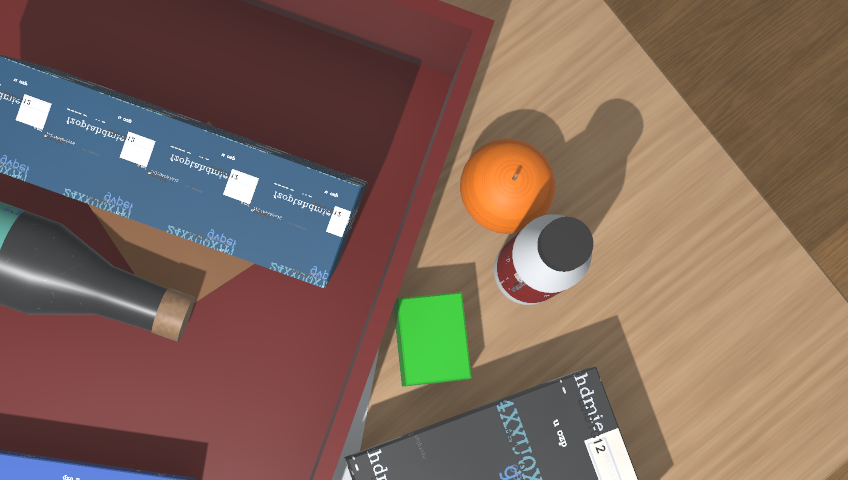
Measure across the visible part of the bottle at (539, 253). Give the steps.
Physical size: about 4.4 cm
Opposite edges: (519, 231), (569, 287)
Apparent size = sqrt((569 - 519)^2 + (287 - 231)^2) = 75 px
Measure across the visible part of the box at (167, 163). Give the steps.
Physical size: about 6.6 cm
Opposite edges: (146, 224), (185, 116)
Apparent size = sqrt((185 - 146)^2 + (224 - 116)^2) = 115 px
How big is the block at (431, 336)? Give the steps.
Physical size: about 5.4 cm
Opposite edges: (427, 296), (436, 382)
Apparent size = sqrt((436 - 427)^2 + (382 - 296)^2) = 86 px
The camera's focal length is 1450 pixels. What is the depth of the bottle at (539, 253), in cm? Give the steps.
Depth = focal length * physical size / apparent size = 1450 * 4.4 / 75 = 85.1 cm
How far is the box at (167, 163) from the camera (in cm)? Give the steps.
Depth = focal length * physical size / apparent size = 1450 * 6.6 / 115 = 83.2 cm
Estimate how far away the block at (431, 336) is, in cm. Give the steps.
Depth = focal length * physical size / apparent size = 1450 * 5.4 / 86 = 91.0 cm
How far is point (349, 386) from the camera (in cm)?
82.4
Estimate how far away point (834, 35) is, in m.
1.98
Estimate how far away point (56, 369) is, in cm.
92.6
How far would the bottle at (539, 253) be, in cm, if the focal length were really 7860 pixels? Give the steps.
Depth = focal length * physical size / apparent size = 7860 * 4.4 / 75 = 461.1 cm
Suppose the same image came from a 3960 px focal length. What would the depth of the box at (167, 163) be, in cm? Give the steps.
Depth = focal length * physical size / apparent size = 3960 * 6.6 / 115 = 227.3 cm
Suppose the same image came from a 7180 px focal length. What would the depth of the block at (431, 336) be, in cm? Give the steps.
Depth = focal length * physical size / apparent size = 7180 * 5.4 / 86 = 450.8 cm
